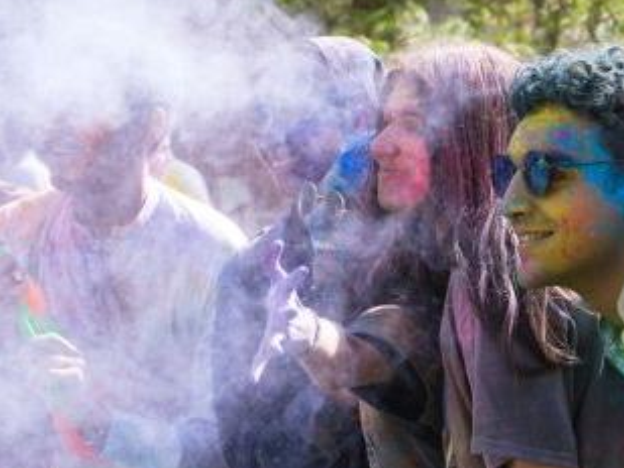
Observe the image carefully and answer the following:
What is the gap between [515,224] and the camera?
10.2 ft

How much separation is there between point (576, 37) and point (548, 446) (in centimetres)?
642

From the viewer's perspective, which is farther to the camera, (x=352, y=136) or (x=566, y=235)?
(x=352, y=136)

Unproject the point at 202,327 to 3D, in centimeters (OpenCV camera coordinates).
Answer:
(-22, 19, 423)

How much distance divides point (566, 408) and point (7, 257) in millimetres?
1516

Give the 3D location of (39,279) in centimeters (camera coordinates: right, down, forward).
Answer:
(-59, 10, 447)

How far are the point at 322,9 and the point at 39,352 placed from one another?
18.5 feet

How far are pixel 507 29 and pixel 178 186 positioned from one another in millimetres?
4055

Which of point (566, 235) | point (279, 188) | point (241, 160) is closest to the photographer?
point (566, 235)

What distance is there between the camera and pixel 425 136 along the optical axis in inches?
139

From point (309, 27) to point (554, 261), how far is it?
622 cm

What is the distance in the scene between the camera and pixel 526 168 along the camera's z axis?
3.12 meters

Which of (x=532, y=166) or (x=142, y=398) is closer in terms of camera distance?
(x=532, y=166)

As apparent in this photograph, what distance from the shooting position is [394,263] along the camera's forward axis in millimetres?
3578

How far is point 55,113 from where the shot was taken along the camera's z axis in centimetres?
453

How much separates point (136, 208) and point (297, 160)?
46cm

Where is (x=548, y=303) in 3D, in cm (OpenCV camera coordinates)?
(38, 11, 327)

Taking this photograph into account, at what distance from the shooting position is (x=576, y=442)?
3.23 meters

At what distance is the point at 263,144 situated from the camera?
4.37 metres

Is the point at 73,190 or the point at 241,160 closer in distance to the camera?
the point at 73,190

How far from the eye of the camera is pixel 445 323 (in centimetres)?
335

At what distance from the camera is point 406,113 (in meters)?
3.54

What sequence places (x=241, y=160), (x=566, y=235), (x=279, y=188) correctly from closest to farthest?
(x=566, y=235) → (x=279, y=188) → (x=241, y=160)
